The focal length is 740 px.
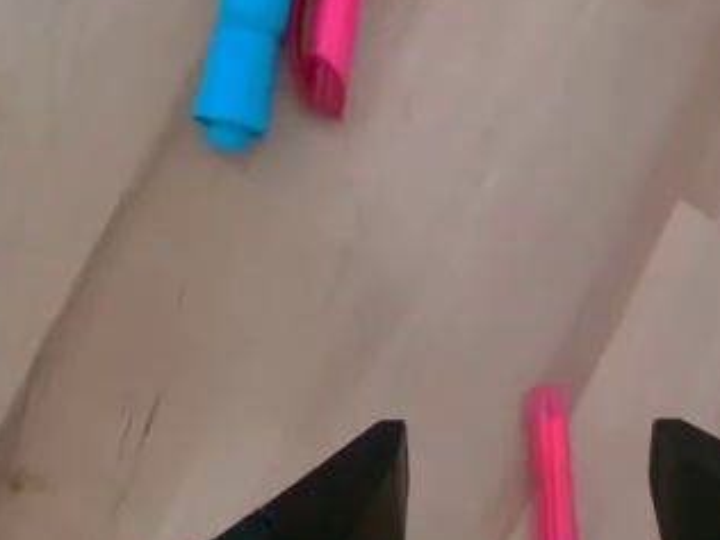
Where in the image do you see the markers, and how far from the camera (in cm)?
[557, 529], 20.5 cm

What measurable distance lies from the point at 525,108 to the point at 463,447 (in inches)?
3.92

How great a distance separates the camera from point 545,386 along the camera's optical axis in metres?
0.212

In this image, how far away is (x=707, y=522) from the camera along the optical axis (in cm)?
7.9

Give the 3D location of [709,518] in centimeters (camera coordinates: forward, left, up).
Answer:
(7.8, -4.0, -2.9)

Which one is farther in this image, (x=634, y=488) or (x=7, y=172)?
(x=634, y=488)

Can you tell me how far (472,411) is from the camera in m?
0.210

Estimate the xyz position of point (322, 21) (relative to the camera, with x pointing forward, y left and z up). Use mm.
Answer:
(193, 8, 62)

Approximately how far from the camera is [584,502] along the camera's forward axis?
214mm

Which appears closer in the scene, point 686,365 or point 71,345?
point 71,345

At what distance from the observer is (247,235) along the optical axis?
20.3cm

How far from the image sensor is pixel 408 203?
208 mm

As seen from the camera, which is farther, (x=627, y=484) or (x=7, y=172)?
(x=627, y=484)

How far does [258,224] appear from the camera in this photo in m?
0.203

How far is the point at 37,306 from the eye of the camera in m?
0.197

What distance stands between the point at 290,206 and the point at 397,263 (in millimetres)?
33

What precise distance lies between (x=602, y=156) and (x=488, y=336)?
6.4 cm

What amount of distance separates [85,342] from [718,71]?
0.648 ft
